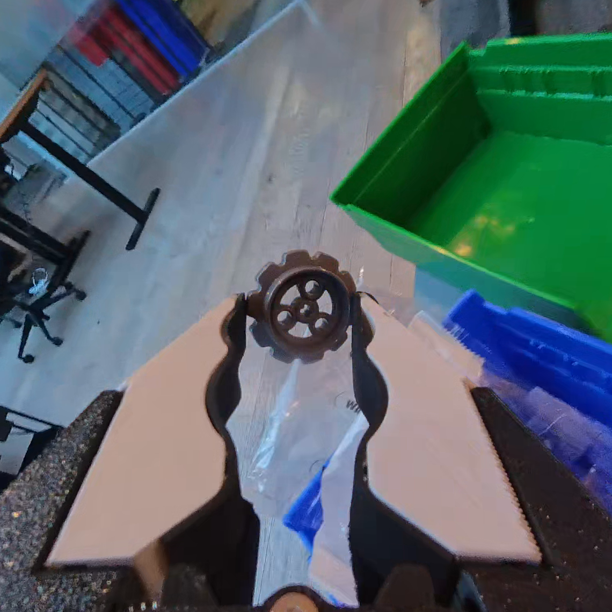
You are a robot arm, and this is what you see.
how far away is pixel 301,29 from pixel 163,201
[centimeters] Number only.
155.1
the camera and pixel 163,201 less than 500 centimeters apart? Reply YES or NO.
YES
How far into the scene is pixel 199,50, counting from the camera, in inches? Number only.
170.4
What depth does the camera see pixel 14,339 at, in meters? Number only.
3.560
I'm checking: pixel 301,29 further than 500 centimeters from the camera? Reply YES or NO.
NO
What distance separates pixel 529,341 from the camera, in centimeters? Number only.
28.5
